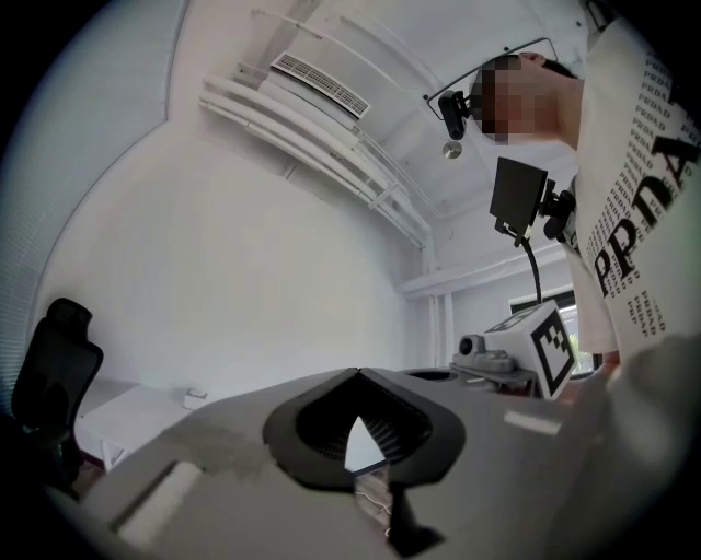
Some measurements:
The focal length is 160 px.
Query: please estimate depth for the surface at (274, 315)
Result: 1.1 m
Query: Which is nearer to us in this shot, the surface at (434, 159) or the surface at (333, 139)?
Result: the surface at (333, 139)
Query: So is the surface at (319, 316) further from the camera than 0.6 m, would you say? Answer yes or no.
Result: yes
Query: Determine whether the surface at (445, 203) is positioned farther from the camera than the surface at (357, 354). Answer yes or no.
Result: yes
Query: What's the z-distance of the surface at (498, 283) from the camera?
Result: 1.5 m
Query: Not the pixel distance, the real one: how far is the surface at (333, 139) from the surface at (445, 203)?
Result: 1.8 m
